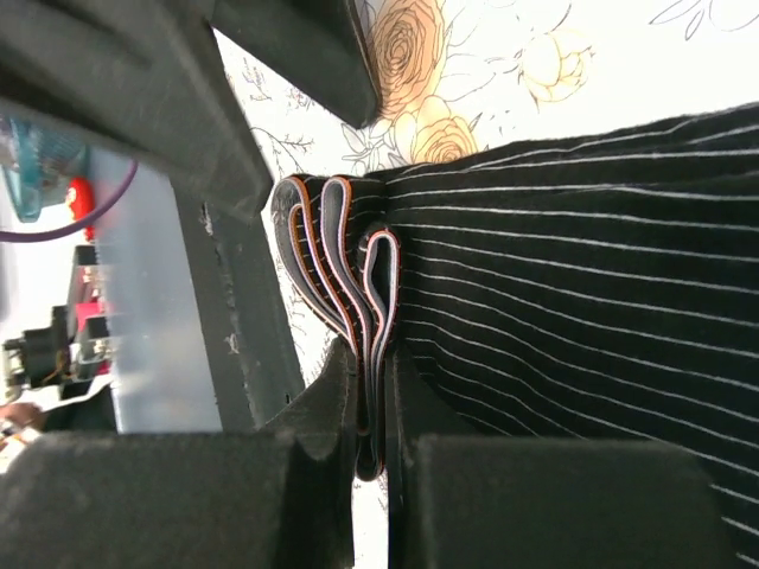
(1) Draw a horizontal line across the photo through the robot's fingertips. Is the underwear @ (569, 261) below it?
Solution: no
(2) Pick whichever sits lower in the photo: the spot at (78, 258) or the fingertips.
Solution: the fingertips
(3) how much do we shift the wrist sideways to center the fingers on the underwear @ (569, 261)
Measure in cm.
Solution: 4.5 centimeters right
